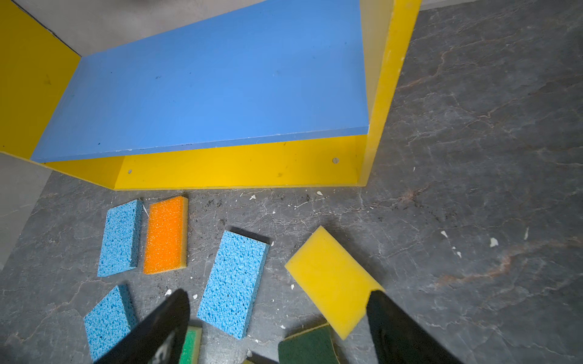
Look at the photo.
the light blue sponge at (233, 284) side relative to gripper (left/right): left
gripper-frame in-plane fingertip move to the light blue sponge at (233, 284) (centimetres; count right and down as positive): (-6.2, 16.7)
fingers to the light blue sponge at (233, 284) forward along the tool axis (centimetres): 13.9
